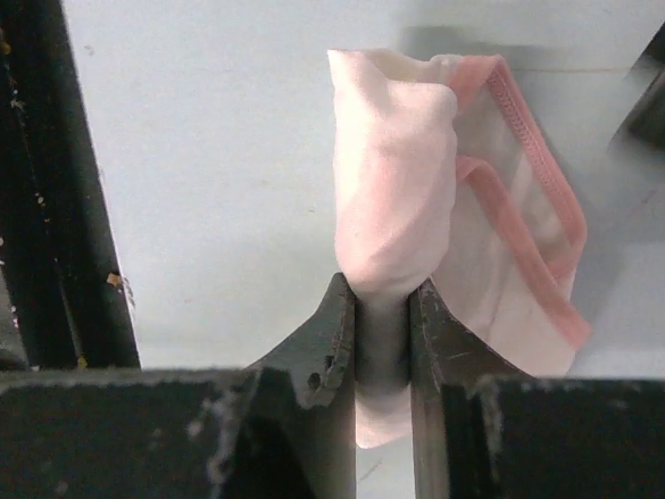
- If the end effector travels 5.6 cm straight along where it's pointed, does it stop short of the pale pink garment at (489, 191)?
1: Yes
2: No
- 2
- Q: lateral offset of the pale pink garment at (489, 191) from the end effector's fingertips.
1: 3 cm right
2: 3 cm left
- 1
